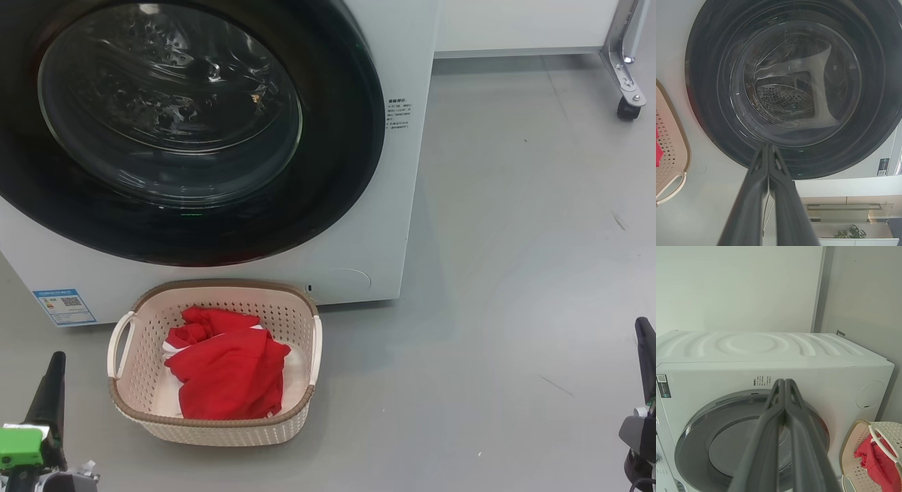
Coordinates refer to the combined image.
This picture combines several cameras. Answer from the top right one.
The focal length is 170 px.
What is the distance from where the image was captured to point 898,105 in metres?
0.35

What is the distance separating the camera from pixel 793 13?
0.31m

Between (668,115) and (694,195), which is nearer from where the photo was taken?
(668,115)

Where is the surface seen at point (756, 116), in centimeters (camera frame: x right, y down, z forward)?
(-5.8, -1.5, 43.4)

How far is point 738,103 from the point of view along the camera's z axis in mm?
398

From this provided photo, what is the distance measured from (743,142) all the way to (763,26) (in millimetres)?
257

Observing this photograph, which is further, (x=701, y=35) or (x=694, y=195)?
(x=694, y=195)

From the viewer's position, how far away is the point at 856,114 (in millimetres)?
396

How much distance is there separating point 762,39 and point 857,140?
31.2cm

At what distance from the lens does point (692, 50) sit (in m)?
0.33

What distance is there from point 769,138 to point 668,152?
0.27 meters

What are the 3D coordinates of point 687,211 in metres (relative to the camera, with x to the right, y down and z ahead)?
(-0.381, 0.374, 0.647)

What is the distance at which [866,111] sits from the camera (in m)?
0.38

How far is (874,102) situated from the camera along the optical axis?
14.66 inches

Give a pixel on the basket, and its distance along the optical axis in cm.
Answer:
[665,112], 38.9 cm

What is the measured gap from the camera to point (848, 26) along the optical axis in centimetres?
32.0

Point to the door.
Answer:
(800, 85)

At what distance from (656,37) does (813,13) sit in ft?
1.06
